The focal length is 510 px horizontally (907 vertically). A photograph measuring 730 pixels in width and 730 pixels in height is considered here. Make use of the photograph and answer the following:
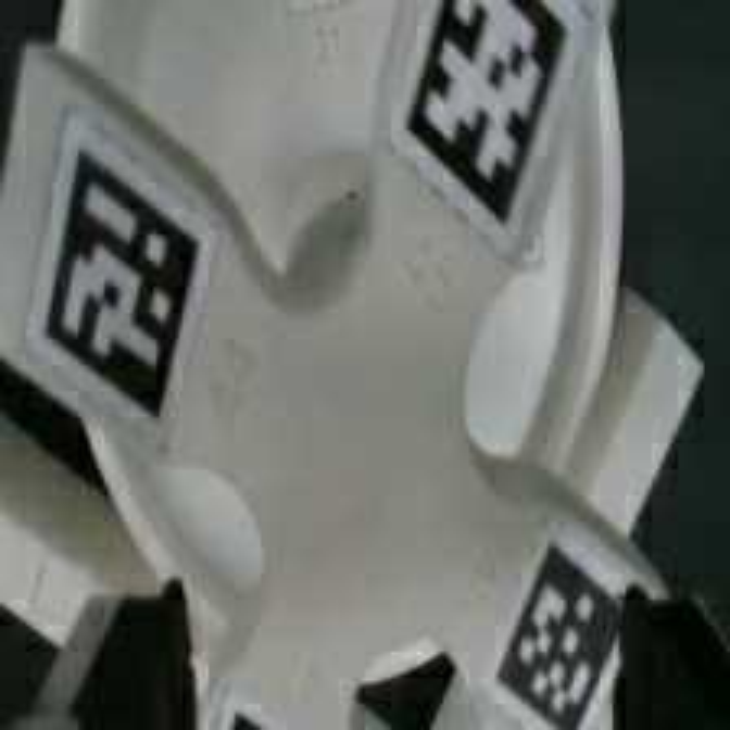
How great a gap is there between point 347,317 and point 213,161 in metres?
0.117

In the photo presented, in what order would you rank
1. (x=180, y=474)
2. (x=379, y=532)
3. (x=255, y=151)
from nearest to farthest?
1. (x=379, y=532)
2. (x=255, y=151)
3. (x=180, y=474)

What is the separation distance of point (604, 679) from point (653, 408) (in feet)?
0.344

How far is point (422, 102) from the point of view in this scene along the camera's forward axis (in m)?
0.084

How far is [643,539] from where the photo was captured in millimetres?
235

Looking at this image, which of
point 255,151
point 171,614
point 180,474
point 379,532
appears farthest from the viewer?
point 180,474

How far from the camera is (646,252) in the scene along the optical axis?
210 mm

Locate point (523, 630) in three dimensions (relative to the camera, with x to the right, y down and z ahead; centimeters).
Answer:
(3.0, 3.0, 10.3)

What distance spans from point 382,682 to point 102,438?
0.133 meters

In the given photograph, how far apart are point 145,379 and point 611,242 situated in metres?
0.164

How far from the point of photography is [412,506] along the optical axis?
0.097 metres

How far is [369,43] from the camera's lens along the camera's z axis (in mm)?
183

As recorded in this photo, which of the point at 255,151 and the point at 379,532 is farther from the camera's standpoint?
the point at 255,151

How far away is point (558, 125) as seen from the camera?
86 mm

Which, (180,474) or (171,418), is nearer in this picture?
(171,418)

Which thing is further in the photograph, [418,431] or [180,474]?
[180,474]

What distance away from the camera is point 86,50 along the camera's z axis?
0.171 meters

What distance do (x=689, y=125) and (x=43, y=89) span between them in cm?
21.6

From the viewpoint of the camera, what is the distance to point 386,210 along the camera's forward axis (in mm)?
87

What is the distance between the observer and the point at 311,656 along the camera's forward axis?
10.1cm

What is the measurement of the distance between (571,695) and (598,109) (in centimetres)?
12.3

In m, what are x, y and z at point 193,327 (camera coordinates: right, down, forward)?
(-0.030, -0.003, 0.088)

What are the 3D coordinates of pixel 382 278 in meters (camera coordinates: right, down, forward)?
(0.002, -0.008, 0.089)
